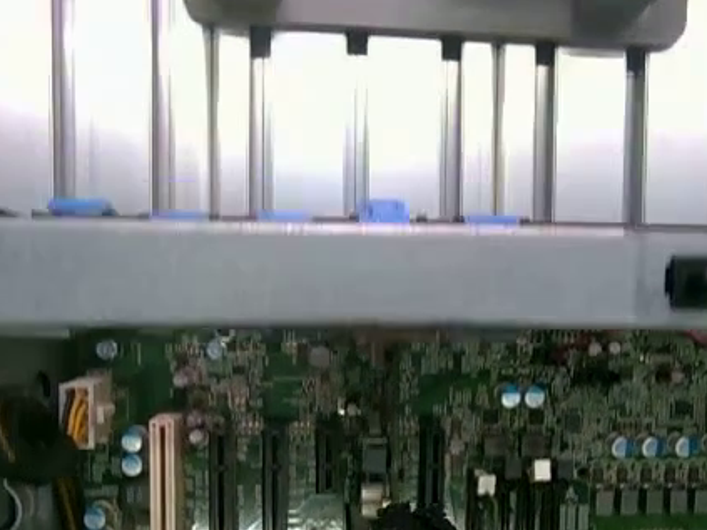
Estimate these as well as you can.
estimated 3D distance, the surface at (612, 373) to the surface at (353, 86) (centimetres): 15.8
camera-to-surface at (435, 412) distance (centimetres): 25.6
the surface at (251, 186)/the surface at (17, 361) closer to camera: surface at (17, 361)
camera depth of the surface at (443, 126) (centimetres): 28.2
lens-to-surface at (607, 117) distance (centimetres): 28.3
